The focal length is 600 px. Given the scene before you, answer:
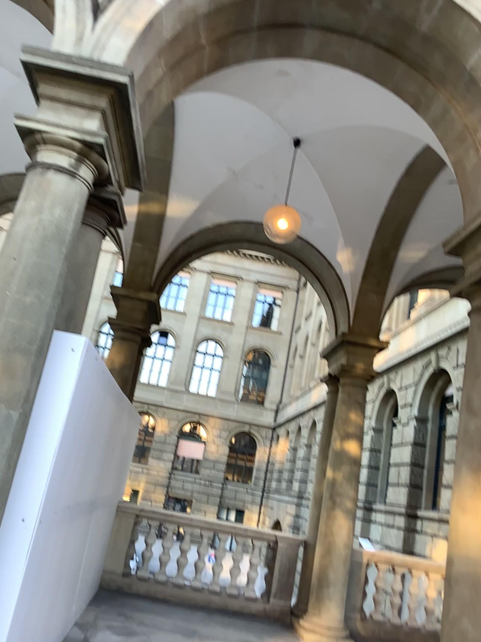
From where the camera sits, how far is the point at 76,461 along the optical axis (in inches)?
158

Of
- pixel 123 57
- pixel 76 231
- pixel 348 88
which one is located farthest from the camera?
pixel 348 88

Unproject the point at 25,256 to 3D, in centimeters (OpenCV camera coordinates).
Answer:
(-112, -34, 310)

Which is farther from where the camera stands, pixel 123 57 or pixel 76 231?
pixel 76 231

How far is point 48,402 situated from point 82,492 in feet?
5.29

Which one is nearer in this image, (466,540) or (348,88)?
(466,540)

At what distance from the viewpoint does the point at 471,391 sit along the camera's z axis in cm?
393

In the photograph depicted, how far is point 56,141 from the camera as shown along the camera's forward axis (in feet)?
10.7

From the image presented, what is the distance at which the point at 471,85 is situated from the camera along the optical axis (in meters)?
4.10

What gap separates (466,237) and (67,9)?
3.09 m

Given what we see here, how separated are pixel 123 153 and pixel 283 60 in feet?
5.89

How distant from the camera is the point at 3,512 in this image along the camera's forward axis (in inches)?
122

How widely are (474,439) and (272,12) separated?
10.6 feet

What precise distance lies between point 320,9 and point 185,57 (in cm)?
102

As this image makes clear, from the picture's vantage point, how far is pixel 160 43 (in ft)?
12.3

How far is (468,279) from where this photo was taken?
13.9ft

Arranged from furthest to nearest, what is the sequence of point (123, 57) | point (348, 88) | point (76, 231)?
point (348, 88)
point (76, 231)
point (123, 57)

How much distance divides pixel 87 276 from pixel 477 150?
9.56 feet

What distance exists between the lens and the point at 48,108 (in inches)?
130

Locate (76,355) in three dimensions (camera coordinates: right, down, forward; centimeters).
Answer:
(-95, 20, 345)

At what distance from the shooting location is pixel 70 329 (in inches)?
148

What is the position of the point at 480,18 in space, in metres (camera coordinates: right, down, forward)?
(1.52, -1.92, 3.73)
